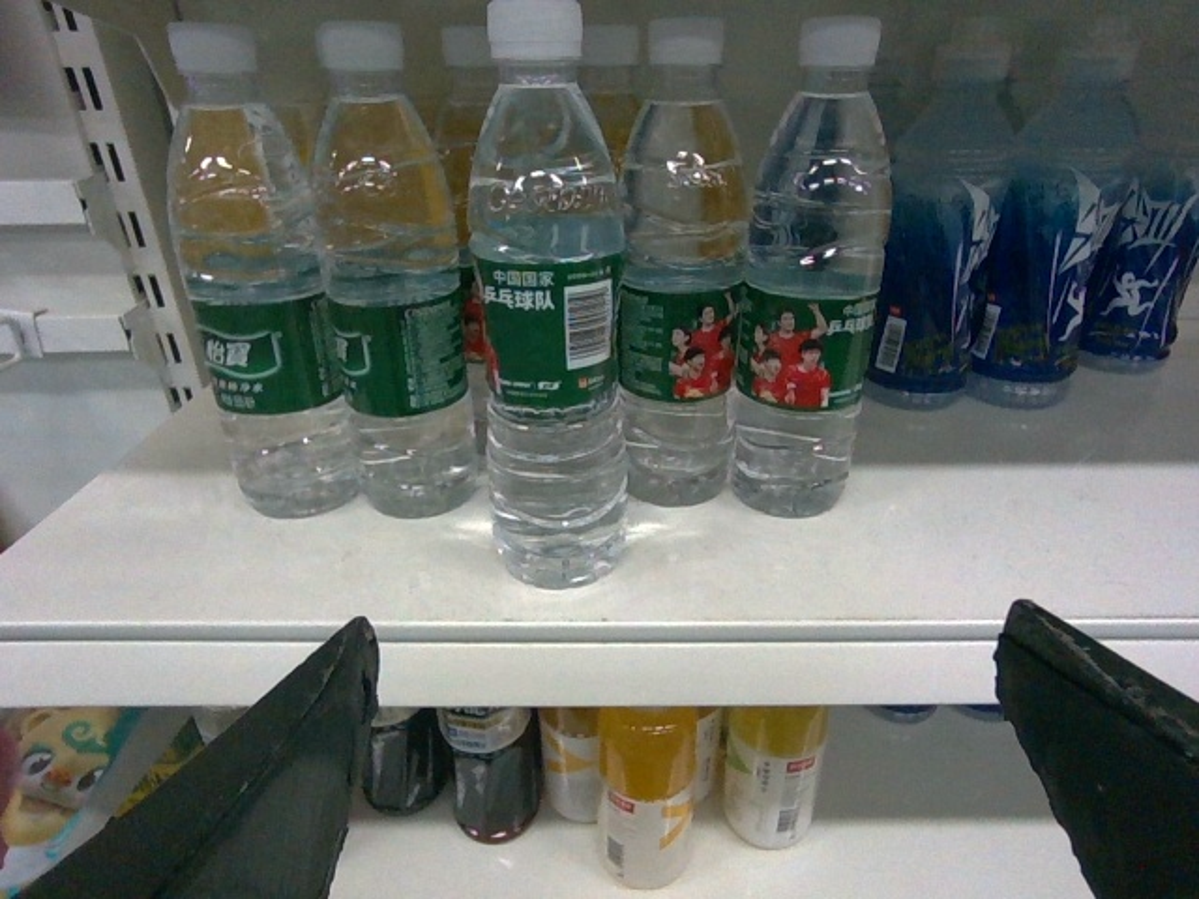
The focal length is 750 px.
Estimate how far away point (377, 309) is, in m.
0.328
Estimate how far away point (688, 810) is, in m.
0.483
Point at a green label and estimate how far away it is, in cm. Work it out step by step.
Pixel: (268, 351)
Opposite edges: (204, 359), (329, 352)
Apparent span = sqrt((329 - 204)^2 + (359 - 352)^2) = 125 px
Real span: about 5.7 cm
Distance from the camera = focal length * real span / apparent span = 750 * 5.7 / 125 = 34.2 cm
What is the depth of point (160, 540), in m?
0.372
